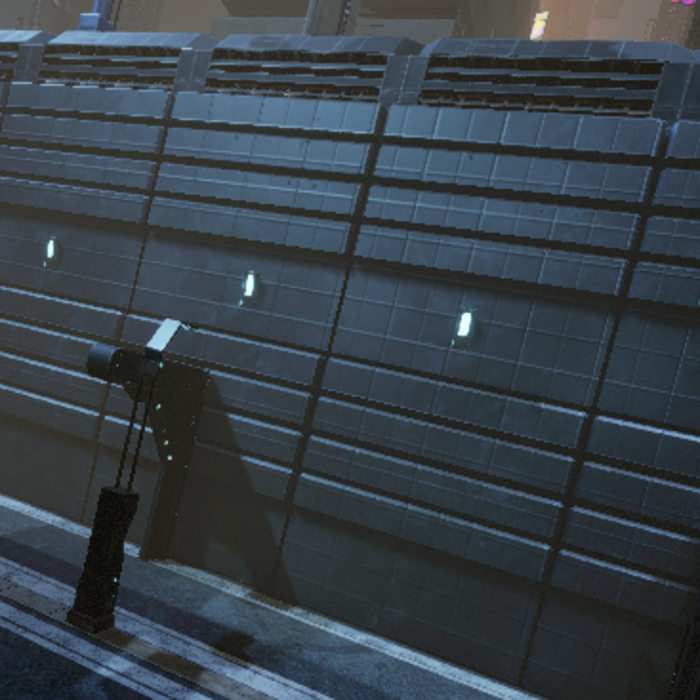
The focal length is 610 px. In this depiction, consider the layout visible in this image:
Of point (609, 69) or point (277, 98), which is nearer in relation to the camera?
point (609, 69)

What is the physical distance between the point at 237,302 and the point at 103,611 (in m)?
8.23

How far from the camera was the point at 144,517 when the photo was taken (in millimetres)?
15595

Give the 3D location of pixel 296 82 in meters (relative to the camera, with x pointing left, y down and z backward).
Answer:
(1.38, -6.58, -16.52)

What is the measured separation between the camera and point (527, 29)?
43.7 metres

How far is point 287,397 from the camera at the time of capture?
48.0ft

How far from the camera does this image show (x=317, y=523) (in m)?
14.1

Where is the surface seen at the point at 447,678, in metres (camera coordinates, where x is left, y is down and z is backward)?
(-1.99, 6.71, -11.68)

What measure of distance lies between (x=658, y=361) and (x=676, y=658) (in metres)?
5.83

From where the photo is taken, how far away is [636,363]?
12558 millimetres

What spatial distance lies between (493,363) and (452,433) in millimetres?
1759

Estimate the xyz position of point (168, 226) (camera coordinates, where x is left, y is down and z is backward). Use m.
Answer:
(4.78, -3.14, -16.55)

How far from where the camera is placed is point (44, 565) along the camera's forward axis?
490 inches

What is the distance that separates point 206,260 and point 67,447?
6.58 meters

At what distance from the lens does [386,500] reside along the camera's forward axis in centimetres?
1345

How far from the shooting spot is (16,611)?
33.0ft

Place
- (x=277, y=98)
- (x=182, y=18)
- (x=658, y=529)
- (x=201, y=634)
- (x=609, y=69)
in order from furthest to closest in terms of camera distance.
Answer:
(x=182, y=18) > (x=277, y=98) > (x=609, y=69) > (x=658, y=529) > (x=201, y=634)

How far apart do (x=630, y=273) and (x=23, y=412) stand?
16.0 meters

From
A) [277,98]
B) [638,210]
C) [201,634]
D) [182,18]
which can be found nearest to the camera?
[201,634]

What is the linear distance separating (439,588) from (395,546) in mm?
1322

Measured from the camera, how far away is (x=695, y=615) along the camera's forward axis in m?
10.9

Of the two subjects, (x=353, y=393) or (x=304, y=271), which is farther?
(x=304, y=271)
